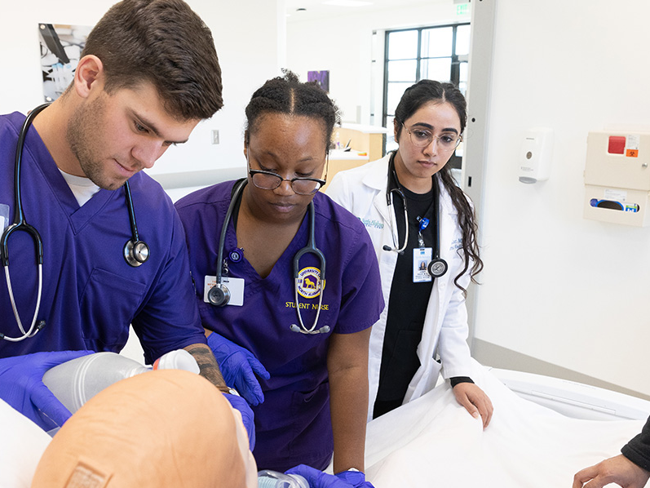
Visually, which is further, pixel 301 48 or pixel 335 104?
pixel 301 48

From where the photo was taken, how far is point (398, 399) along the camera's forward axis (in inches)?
74.1

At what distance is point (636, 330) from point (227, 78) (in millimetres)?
2773

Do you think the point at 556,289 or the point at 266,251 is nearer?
the point at 266,251

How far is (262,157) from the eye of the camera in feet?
4.11

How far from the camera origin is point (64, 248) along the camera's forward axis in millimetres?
1017

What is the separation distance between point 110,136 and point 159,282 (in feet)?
1.08

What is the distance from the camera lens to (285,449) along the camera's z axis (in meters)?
1.41

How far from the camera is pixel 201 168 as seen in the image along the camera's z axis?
3912 millimetres

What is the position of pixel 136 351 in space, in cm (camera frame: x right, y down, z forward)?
(-102, 58, 314)

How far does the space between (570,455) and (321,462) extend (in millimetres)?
588

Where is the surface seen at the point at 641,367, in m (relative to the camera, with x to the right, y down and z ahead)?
(1.37, 0.54, 2.78)

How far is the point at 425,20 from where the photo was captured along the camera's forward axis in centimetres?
1054

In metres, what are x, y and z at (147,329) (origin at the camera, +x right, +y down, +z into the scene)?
(-0.36, 0.17, 1.18)

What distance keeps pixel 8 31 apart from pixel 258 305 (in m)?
2.65

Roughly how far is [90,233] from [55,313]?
155mm

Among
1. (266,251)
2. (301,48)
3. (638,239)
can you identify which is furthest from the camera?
(301,48)

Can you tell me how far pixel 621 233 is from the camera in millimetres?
2764

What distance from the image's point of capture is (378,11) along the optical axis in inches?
448

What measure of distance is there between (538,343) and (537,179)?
2.65ft

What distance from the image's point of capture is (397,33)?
11.4 m

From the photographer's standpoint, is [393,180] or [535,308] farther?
[535,308]

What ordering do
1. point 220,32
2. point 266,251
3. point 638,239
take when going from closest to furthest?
1. point 266,251
2. point 638,239
3. point 220,32
